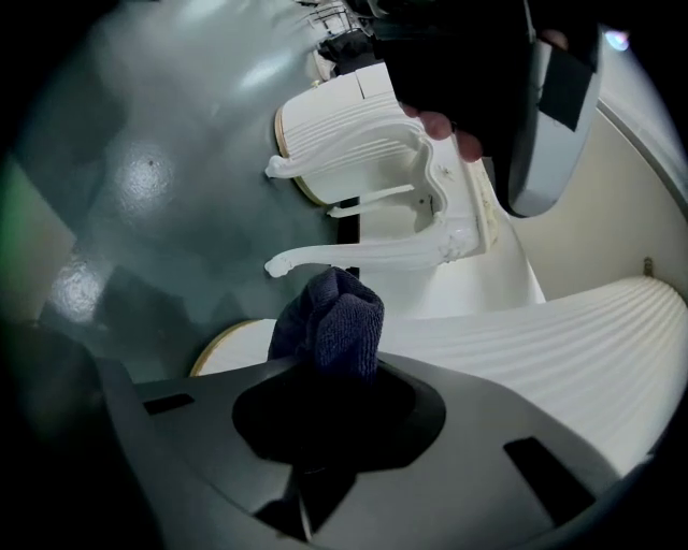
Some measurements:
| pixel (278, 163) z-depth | 0.278 m |
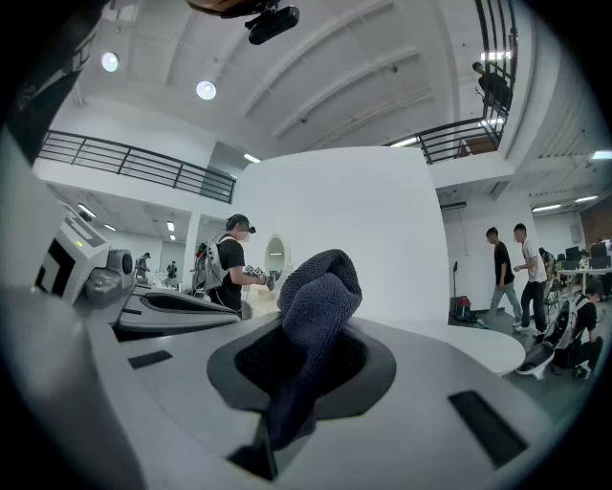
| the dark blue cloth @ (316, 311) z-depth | 0.078 m |
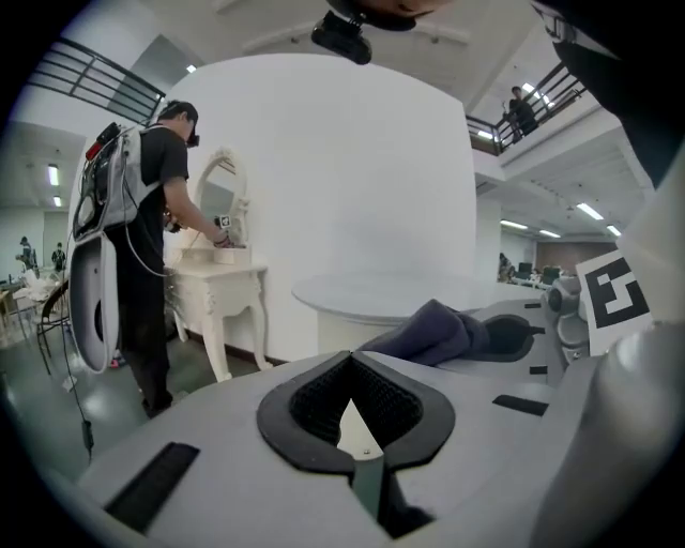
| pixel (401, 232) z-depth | 0.829 m |
